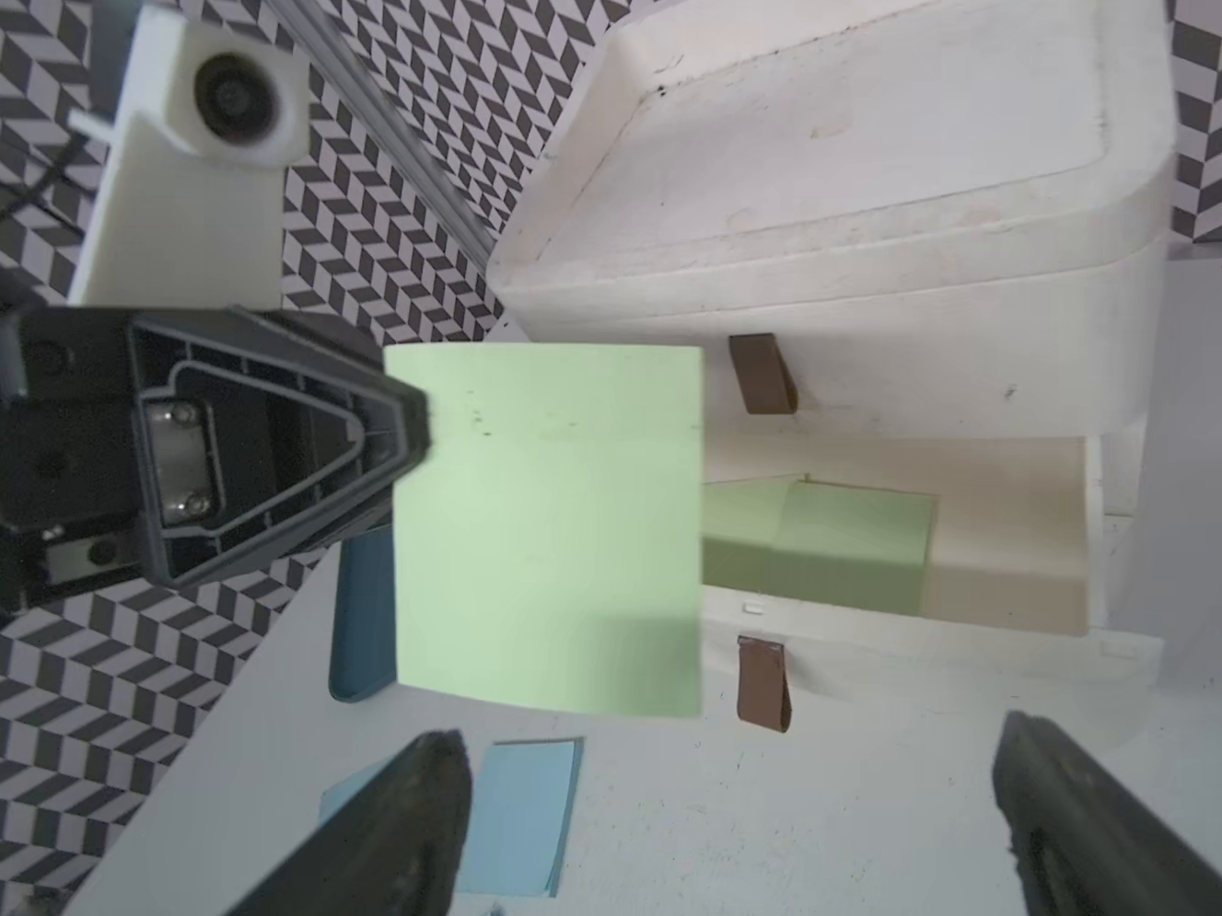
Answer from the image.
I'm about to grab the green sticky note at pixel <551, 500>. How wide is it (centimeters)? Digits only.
7.4
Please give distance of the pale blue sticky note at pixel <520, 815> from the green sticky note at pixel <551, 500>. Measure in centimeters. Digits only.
33.8
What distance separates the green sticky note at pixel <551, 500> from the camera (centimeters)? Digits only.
13.9
